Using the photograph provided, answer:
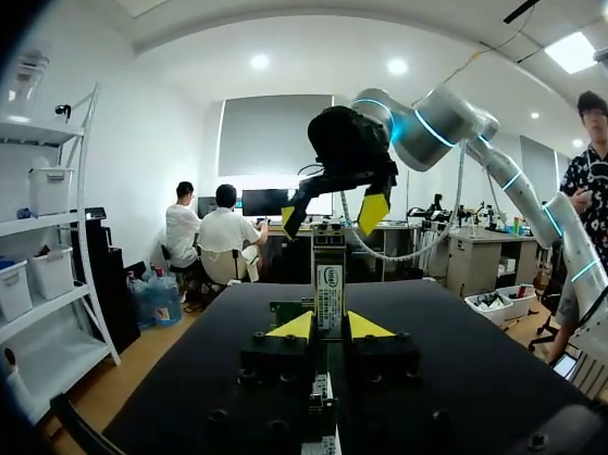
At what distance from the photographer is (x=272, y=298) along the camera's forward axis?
615mm

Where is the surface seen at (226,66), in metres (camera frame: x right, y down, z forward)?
(-0.991, -1.919, 2.149)

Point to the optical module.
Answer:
(330, 280)

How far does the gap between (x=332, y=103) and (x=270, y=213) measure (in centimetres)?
175.0

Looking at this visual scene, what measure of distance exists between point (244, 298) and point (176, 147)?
2.750 meters

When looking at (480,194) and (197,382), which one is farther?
(480,194)

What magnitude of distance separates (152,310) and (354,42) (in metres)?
3.162

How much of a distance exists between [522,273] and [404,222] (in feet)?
5.376

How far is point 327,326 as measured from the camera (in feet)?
0.346

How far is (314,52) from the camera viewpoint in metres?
1.975

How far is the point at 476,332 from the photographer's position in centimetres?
34.4

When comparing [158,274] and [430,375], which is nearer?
[430,375]

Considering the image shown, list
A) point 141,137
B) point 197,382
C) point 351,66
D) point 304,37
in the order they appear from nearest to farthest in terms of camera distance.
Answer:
point 197,382
point 304,37
point 141,137
point 351,66

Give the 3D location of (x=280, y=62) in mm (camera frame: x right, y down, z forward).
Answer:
(-336, -1920, 2160)

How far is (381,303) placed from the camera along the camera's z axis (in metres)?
0.556

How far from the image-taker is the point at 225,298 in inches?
23.76

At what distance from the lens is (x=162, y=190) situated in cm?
235.8

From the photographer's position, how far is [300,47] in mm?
1884
